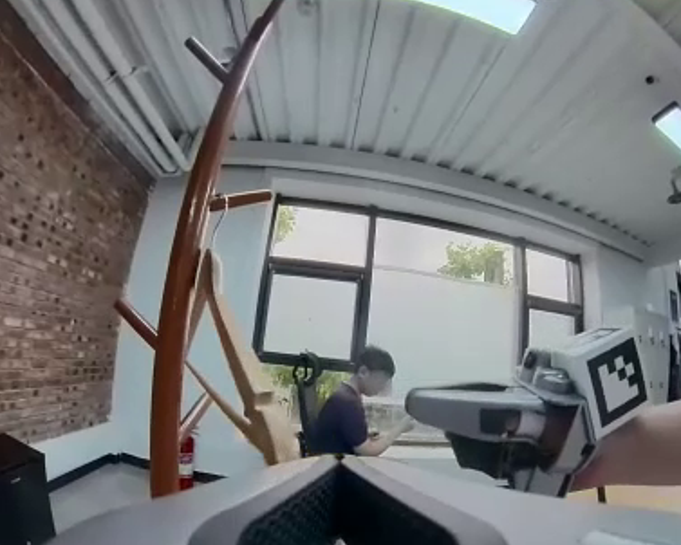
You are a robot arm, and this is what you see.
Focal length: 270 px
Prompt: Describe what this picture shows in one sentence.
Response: A wide-angle view of a room with a brick wall and large windows shows a brown wooden coat stand with a hanger on it, a hand-held device with a black-and-white square marker on the right, and a person in a dark shirt sitting by the window.

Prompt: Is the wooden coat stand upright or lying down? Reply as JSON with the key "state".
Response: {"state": "upright"}

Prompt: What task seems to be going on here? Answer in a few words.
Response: Handling a hanger at a coat rack

Prompt: How much further from the camera does the surface at (x=483, y=233) appear to be than the spot at pixel (x=188, y=275)?
Response: 244 cm.

